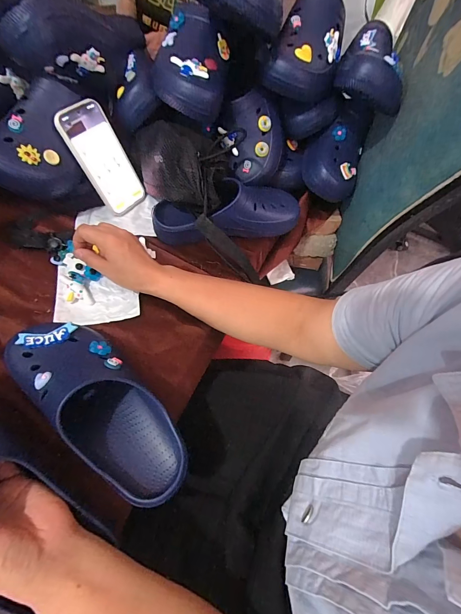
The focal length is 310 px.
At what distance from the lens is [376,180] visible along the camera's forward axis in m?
0.559

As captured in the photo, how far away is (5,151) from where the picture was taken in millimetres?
419

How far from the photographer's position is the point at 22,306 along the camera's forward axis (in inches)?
17.47

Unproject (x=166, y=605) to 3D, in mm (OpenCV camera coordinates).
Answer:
(-54, 253, 261)

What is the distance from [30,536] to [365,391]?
1.051ft

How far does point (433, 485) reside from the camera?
155mm

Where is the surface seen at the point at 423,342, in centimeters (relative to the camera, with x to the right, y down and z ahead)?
(14.7, 2.7, 23.6)

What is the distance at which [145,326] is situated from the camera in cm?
45.0

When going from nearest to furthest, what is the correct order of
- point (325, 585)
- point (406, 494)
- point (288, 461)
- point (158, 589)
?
1. point (406, 494)
2. point (325, 585)
3. point (158, 589)
4. point (288, 461)

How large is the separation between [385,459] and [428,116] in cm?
48.1

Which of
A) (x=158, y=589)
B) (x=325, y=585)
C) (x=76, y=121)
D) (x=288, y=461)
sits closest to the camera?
(x=325, y=585)

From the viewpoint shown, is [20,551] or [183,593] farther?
[183,593]

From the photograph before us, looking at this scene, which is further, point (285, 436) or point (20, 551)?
point (285, 436)

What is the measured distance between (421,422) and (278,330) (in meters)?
0.229

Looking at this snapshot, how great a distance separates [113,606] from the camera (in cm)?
24.8

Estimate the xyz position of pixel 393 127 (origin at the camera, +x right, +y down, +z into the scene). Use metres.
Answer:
(0.280, -0.310, 0.530)

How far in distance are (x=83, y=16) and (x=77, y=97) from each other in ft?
0.331

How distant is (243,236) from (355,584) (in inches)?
18.90

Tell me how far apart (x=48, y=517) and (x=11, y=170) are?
433 mm

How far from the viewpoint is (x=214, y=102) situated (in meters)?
0.478

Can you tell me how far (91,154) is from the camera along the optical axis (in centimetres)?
49.3

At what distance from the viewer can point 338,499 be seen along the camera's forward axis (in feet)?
0.800

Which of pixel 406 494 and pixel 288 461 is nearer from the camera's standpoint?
pixel 406 494
